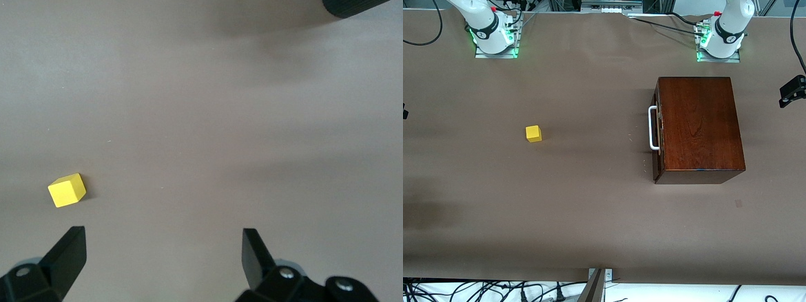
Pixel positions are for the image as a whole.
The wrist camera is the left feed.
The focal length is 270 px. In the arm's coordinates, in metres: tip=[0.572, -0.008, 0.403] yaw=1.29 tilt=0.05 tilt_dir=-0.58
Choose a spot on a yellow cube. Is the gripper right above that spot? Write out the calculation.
Yellow cube: pixel (66, 190)
Where the gripper would land: (180, 134)
Gap right in the picture ≈ -0.227 m
Gap up in the picture ≈ -0.104 m
Picture right, in the arm's axes = (cos(yaw), sin(yaw)) = (cos(1.29), sin(1.29)) = (0.277, 0.961)
Picture up, in the arm's axes = (-sin(yaw), cos(yaw)) = (-0.961, 0.277)
Move = gap right × picture right + gap up × picture up = -0.227 × (0.277, 0.961) + (-0.104) × (-0.961, 0.277) = (0.037, -0.247) m
New position = tip + move = (0.572, -0.008) + (0.037, -0.247) = (0.609, -0.255) m
Length of the move = √(0.037² + (-0.247)²) = 0.250 m
Lined up (within 0.02 m)? 0.250 ≥ 0.02, so no
